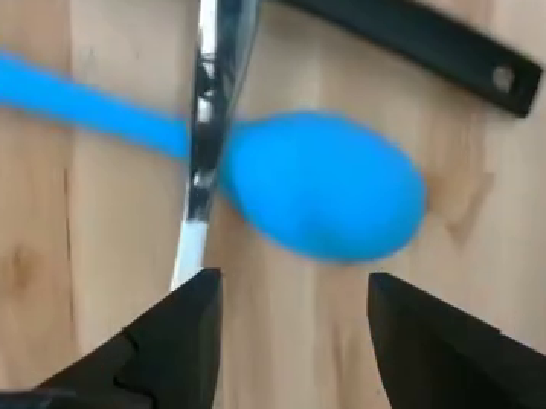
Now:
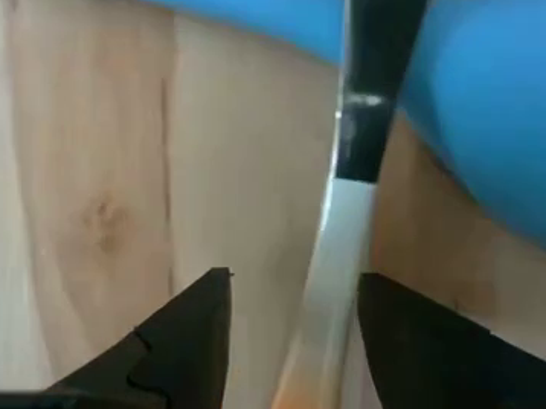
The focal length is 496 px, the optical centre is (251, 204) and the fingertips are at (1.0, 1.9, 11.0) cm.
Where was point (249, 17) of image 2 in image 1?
[129, 133]
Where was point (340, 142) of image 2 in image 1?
[189, 202]
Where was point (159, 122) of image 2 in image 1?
[63, 200]
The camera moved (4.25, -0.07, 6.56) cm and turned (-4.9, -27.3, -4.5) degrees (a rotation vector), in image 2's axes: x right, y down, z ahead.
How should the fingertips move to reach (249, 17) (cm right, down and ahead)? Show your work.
Same point in image 1: (129, 133)
Lens distortion: small
Without the rotation = (129, 133) rotated by (4.9, 27.3, 4.5) degrees = (378, 88)
Shift in x = 378 - 249 = 129 px
Pixels from centre = 378 - 251 = 127 px
Depth = (focal length * move right - pixels from centre * move ahead) / shift = (496 * 4.25 - 127 * 6.56) / 129 = (2108 - 833.12) / 129 = 1274.88 / 129 = 9.9 cm
Right of the camera = (x - centre x) * depth / focal length = (249 - 251) * 9.9 / 496 = 0.0 cm
Down from the camera = (y - centre y) * depth / focal length = (17 - 204) * 9.9 / 496 = -3.7 cm
Offset = (right, down, depth) - fingertips = (0.0, -3.7, 9.9) - (1.0, 1.9, 11.0) = (-1.0, -5.6, -1.1) cm
Between the fingers? no
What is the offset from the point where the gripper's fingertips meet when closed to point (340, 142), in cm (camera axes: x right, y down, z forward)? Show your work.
Same point in image 1: (189, 202)
Lens distortion: small
Without the rotation = (189, 202) rotated by (4.9, 27.3, 4.5) degrees = (436, 162)
Shift in x = 436 - 340 = 96 px
Pixels from centre = 436 - 251 = 185 px
Depth = (focal length * move right - pixels from centre * move ahead) / shift = (496 * 4.25 - 185 * 6.56) / 96 = (2108 - 1213.6) / 96 = 894.4 / 96 = 9.3 cm
Right of the camera = (x - centre x) * depth / focal length = (340 - 251) * 9.3 / 496 = 1.7 cm
Down from the camera = (y - centre y) * depth / focal length = (142 - 204) * 9.3 / 496 = -1.2 cm
Offset = (right, down, depth) - fingertips = (1.7, -1.2, 9.3) - (1.0, 1.9, 11.0) = (0.7, -3.1, -1.7) cm
Between the fingers? no
